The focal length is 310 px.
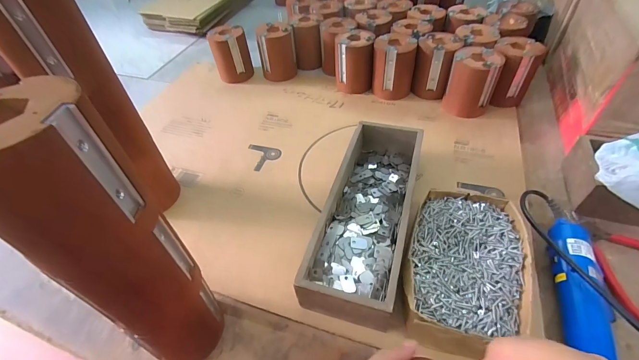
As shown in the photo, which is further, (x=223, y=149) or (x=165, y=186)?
(x=223, y=149)

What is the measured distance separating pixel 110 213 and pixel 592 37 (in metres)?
0.68

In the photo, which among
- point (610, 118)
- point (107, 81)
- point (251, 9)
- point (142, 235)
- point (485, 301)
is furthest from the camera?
point (251, 9)

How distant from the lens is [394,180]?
463mm

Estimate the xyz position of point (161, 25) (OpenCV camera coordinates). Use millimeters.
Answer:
(-464, -454, 916)

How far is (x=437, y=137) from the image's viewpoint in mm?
534

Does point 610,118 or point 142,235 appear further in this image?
point 610,118

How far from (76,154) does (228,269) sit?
26.8 cm

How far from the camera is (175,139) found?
58.7 centimetres

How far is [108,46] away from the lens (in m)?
0.86

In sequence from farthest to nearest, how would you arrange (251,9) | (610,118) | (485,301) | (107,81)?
(251,9), (610,118), (107,81), (485,301)

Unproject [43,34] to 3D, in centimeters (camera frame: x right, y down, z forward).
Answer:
(-24.8, -13.0, 27.9)

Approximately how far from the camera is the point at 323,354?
1.106ft

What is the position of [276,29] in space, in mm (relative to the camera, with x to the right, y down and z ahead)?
(-90, -319, 661)

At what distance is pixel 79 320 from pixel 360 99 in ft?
1.85

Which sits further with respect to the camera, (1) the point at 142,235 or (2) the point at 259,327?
(2) the point at 259,327

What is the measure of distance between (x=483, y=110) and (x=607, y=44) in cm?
18.2

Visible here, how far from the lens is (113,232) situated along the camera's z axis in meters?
0.19

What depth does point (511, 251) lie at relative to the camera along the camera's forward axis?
1.114 feet

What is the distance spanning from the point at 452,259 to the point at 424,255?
3.0 cm

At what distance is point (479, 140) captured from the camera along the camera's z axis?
0.53 meters

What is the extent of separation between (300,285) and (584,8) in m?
0.67

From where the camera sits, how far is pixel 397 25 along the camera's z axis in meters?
0.63
